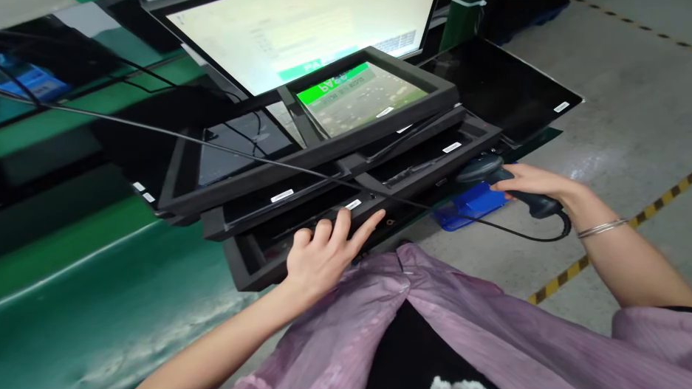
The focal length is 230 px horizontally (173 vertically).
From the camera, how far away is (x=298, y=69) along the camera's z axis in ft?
1.499

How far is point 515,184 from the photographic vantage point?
0.306m

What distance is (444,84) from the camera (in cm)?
28.3

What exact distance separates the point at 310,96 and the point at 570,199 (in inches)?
20.88

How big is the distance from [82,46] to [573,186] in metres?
1.401

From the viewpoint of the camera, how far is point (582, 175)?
1.179 metres

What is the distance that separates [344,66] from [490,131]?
36.3 cm

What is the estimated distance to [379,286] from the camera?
1.260 feet

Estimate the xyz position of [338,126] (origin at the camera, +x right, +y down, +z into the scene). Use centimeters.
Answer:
(-0.8, -13.5, 34.9)

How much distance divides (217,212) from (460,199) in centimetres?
70.6

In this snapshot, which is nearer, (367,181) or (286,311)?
(286,311)

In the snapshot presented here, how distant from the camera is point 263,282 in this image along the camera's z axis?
305 millimetres

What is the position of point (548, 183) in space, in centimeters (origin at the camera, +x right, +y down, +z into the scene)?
(27.7, -1.9, 27.5)

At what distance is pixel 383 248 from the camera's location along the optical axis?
121.4 cm

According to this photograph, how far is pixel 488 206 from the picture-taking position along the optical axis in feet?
2.752

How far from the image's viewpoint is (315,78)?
486 mm

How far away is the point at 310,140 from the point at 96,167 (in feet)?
2.054

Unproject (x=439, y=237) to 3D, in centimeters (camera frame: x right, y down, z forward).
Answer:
(49.6, 29.7, 118.5)

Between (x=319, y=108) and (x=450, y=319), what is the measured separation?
1.745 ft
